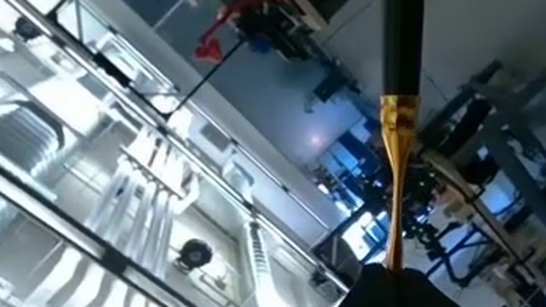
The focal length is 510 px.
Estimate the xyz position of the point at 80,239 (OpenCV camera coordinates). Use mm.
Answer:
(-870, 399, 2426)

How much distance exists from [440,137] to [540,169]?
693mm

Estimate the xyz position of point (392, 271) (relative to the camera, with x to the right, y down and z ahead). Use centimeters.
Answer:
(2.4, 2.4, 9.9)

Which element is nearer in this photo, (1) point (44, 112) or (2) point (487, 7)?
(2) point (487, 7)

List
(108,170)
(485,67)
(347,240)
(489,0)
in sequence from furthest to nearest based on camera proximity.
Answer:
(347,240), (108,170), (485,67), (489,0)

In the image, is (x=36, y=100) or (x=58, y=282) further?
(x=36, y=100)

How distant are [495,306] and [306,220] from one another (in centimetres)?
250.6

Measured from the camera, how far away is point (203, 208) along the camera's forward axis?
18.554 ft

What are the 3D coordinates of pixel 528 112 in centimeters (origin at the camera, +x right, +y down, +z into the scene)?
(160.8, -26.3, 303.0)

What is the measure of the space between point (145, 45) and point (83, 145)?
3.364 feet

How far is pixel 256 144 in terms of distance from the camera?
552.0 cm

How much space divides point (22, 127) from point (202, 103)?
1.990 m

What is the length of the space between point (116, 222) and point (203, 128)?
1.945 metres

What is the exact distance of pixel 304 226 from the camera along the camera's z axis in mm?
5755

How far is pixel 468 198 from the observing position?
2.997 m

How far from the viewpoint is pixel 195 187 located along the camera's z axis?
5434 mm

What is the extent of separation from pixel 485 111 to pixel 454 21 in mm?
654

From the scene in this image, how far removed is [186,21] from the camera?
14.895ft

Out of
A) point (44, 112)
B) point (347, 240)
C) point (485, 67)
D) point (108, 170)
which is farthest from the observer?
point (347, 240)

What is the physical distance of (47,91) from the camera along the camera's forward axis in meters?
4.521

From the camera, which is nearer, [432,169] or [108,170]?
[432,169]

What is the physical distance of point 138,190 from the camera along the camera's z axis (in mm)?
4390

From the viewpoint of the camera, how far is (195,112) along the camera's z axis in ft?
17.727
